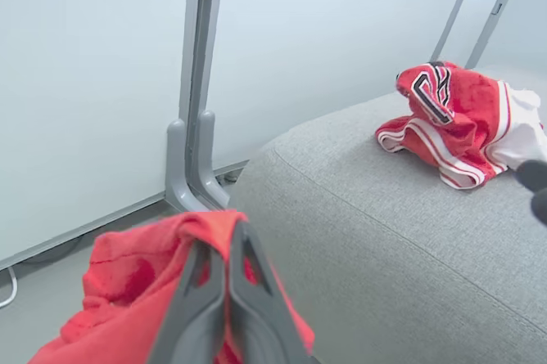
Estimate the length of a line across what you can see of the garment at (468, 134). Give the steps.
Physical size ≈ 12.8 cm
Edge pixels: (451, 185), (489, 77)
Apparent size = √((489 - 451)² + (185 - 77)²) = 114 px
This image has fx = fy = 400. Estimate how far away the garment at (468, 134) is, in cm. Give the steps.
Depth = focal length × physical size / apparent size = 400 × 12.8 / 114 = 44.9 cm
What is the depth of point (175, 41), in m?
0.667
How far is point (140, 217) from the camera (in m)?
0.887
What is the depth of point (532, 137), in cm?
44.9
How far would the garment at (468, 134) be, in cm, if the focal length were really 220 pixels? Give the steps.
Depth = focal length × physical size / apparent size = 220 × 12.8 / 114 = 24.7 cm
